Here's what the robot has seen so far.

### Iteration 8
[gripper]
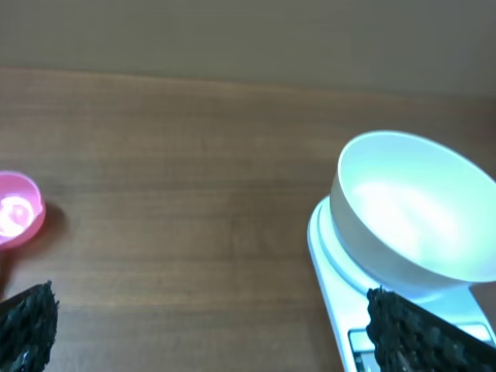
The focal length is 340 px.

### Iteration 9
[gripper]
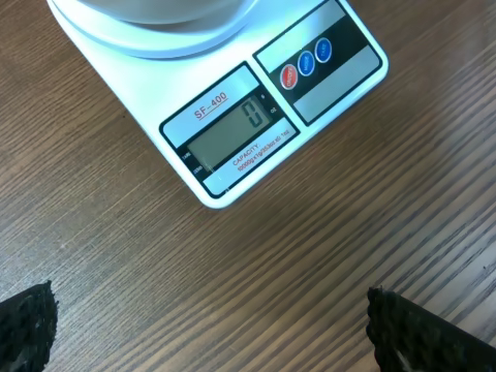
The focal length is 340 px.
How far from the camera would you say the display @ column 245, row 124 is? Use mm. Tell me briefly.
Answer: Maybe 203mm.
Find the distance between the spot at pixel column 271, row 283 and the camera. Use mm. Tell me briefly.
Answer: It's roughly 213mm from the lens.
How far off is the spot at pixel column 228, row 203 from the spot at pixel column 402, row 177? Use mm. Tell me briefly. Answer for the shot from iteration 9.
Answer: Just about 121mm.
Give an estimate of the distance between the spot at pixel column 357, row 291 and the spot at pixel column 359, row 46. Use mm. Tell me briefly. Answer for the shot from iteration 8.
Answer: roughly 407mm
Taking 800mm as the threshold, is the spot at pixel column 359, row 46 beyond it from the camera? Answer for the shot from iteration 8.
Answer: nope
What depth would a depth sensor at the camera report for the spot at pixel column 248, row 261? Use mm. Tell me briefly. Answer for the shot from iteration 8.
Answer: Roughly 348mm from the viewpoint.
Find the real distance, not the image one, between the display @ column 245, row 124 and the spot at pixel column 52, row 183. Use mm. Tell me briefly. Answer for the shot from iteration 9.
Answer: ~127mm
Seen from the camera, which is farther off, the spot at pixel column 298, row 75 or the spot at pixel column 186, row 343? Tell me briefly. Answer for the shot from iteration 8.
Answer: That would be the spot at pixel column 298, row 75.
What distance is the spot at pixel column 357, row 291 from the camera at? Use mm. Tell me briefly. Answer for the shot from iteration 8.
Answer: About 323mm from the camera.
